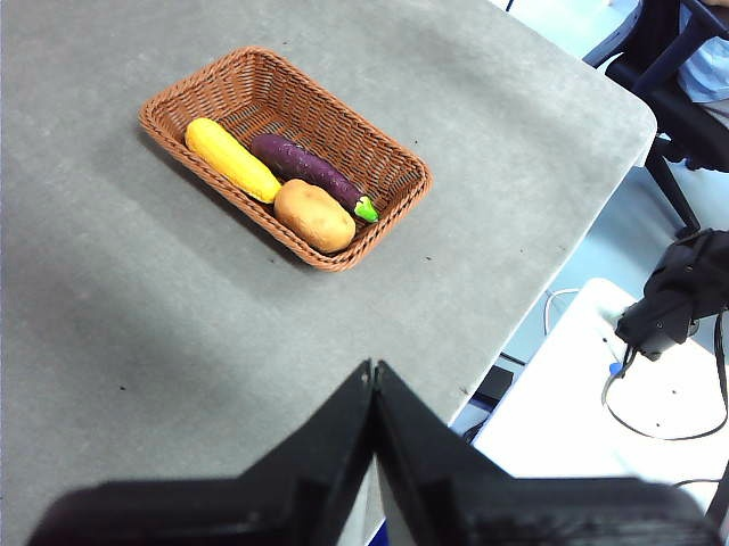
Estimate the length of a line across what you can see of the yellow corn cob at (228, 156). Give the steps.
Real size ≈ 12.3 cm
Endpoints: (189, 123), (275, 196)
Size in the image = sqrt((275 - 189)^2 + (196 - 123)^2) = 113 px
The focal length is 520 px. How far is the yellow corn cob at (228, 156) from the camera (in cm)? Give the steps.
Depth = focal length * real size / size in the image = 520 * 12.3 / 113 = 56.6 cm
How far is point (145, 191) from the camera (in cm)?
58.2
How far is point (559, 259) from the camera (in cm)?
65.2
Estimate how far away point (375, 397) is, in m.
0.110
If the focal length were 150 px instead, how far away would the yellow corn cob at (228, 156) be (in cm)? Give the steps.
Depth = focal length * real size / size in the image = 150 * 12.3 / 113 = 16.3 cm
